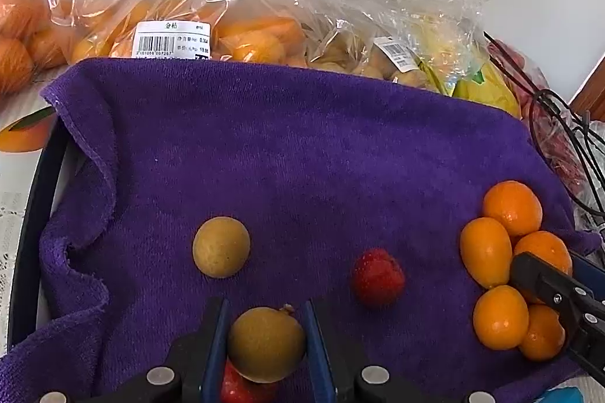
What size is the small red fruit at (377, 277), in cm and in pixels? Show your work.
Real span ≈ 2.4 cm
Endpoints: (359, 300), (394, 259)
Span in pixels = √((394 − 359)² + (300 − 259)²) = 54 px
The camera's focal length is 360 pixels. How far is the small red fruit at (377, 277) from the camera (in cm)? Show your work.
Depth = focal length × real span ÷ span in pixels = 360 × 2.4 ÷ 54 = 16.0 cm
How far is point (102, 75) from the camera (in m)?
0.169
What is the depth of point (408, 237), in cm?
19.1
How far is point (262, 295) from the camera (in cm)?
15.4
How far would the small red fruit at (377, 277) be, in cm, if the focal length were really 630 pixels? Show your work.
Depth = focal length × real span ÷ span in pixels = 630 × 2.4 ÷ 54 = 28.0 cm
